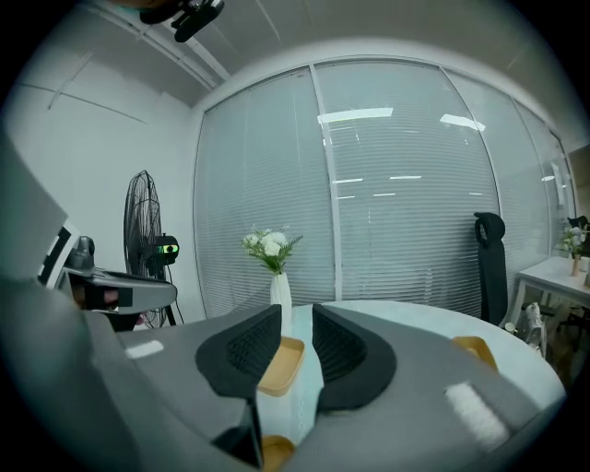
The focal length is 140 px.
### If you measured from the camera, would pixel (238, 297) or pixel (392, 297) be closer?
pixel (392, 297)

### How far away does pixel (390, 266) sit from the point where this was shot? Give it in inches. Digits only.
23.9

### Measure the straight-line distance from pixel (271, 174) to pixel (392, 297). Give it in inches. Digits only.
37.7

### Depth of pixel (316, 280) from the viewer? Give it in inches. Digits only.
28.4

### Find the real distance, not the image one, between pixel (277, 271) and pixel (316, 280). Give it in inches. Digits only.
13.9

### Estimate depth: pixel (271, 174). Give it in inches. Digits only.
31.0

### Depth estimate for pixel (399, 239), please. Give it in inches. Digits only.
23.3

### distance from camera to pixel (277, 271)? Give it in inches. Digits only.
17.4

